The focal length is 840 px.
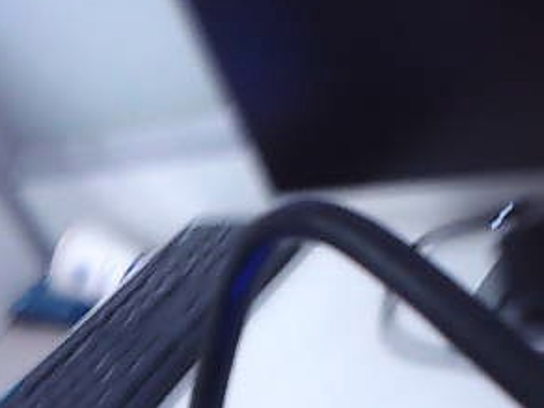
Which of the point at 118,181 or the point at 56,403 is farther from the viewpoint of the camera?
the point at 118,181

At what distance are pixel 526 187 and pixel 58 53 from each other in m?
0.439

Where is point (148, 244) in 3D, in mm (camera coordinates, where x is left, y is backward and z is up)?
(122, -830, -40)

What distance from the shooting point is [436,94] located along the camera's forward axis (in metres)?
0.437

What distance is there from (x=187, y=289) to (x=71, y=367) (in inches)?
4.01

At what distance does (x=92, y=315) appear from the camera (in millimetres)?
673

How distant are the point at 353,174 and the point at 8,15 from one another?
0.426 metres

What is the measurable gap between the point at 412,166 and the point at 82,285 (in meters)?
0.427

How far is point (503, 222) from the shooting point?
0.564 m

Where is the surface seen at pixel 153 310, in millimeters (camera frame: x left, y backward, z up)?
(89, -632, -80)

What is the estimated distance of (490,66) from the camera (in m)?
0.411

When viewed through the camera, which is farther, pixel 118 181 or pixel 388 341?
pixel 118 181

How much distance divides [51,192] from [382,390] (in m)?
0.519

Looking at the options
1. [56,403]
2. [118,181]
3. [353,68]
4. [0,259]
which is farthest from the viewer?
[0,259]

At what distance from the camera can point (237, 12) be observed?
483mm

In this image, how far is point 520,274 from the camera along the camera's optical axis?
1.521ft

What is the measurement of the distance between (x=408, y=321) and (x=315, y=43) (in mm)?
179

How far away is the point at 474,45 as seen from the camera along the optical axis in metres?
0.409

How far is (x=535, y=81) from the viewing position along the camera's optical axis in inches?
15.77

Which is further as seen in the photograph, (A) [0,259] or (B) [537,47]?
(A) [0,259]

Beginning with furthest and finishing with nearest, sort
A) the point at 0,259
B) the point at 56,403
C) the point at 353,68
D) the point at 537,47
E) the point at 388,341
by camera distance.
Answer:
the point at 0,259, the point at 56,403, the point at 388,341, the point at 353,68, the point at 537,47

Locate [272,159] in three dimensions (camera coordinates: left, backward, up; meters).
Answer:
(-0.001, -0.539, 0.028)

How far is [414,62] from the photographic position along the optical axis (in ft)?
1.424
